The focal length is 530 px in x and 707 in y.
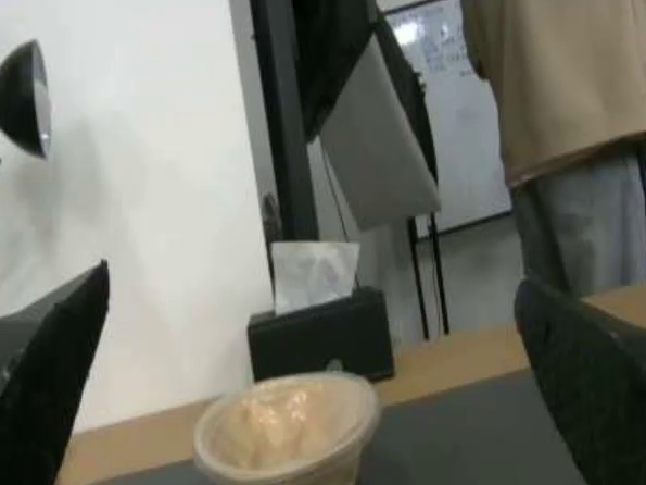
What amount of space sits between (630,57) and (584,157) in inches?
7.10

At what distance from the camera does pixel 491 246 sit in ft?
10.268

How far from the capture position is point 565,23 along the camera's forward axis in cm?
131.3

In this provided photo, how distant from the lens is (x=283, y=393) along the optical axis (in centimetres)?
51.2

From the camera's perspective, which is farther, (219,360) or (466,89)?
(466,89)

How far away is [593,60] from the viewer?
1297 millimetres

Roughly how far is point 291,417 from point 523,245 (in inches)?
48.58

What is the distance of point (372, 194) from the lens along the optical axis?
2195 mm

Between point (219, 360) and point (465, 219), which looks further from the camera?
point (465, 219)

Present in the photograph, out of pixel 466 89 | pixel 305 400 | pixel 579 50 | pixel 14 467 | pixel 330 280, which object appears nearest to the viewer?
pixel 14 467

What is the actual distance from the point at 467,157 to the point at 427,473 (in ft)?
8.793

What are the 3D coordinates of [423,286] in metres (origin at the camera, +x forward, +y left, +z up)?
(3.119, -0.573, -0.193)

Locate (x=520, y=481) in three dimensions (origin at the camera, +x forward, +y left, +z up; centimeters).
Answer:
(43.9, -16.1, -14.6)

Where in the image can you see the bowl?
[286,457]

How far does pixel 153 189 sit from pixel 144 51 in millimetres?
181

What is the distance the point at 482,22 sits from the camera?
60.99 inches

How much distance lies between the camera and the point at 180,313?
3.057 feet

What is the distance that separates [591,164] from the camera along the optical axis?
133.1 cm
